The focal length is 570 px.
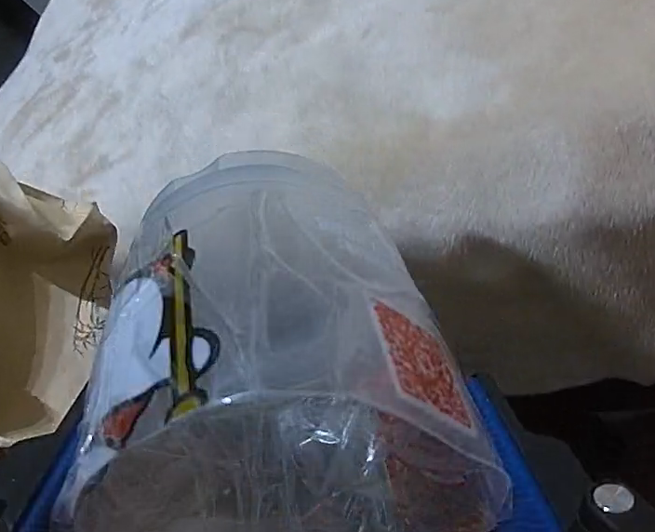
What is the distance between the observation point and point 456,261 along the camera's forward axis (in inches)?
7.70

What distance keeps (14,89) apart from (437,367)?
0.54m

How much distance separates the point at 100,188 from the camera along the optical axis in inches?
11.22

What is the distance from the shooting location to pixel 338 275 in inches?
3.26

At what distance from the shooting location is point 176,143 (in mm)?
262

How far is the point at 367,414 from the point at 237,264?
0.101ft

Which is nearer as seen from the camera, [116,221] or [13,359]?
[13,359]

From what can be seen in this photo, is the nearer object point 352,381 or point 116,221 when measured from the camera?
point 352,381

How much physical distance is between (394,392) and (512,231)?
0.12 m

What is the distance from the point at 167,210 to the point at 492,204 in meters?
0.11

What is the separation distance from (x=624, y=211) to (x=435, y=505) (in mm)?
126

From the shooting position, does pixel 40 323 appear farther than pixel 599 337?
No

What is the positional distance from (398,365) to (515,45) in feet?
0.51

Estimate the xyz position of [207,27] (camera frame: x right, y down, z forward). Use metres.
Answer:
(-0.066, -0.133, 0.295)

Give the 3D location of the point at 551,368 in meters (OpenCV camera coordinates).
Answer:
(0.105, 0.048, 0.250)

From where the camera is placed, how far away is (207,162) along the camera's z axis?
24.6cm

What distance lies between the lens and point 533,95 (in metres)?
0.18

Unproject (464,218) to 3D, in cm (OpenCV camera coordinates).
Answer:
(4.6, -1.6, 18.6)

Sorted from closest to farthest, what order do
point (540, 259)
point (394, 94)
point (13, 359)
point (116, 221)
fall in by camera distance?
point (13, 359), point (540, 259), point (394, 94), point (116, 221)

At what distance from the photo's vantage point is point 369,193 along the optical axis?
0.662 feet

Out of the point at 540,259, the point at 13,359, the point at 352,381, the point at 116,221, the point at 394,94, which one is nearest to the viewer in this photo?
the point at 352,381

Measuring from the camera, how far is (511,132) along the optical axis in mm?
178

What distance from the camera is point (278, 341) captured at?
70mm
